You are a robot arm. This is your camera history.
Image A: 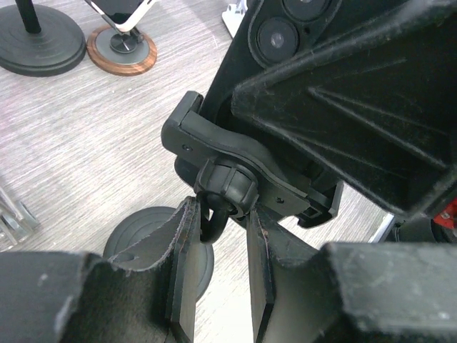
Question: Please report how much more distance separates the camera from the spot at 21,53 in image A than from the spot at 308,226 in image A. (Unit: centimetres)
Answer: 18.1

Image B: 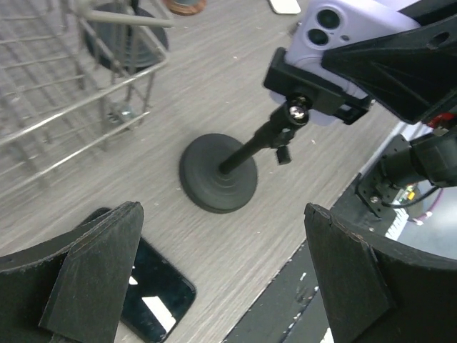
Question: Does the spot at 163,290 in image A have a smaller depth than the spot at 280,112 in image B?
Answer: Yes

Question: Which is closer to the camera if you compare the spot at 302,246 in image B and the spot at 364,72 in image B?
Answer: spot at 364,72 in image B

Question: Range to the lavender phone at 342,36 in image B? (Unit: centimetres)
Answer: 18.4

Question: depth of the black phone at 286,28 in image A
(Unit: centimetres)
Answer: 9.3

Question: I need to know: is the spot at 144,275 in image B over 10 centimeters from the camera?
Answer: Yes

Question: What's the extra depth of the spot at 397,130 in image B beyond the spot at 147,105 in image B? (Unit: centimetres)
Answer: 30.0

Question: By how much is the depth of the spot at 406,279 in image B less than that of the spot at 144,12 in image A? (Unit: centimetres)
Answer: 24.9

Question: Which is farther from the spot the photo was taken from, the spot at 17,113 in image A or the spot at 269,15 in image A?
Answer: spot at 17,113 in image A

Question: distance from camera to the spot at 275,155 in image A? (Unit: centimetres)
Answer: 13.3

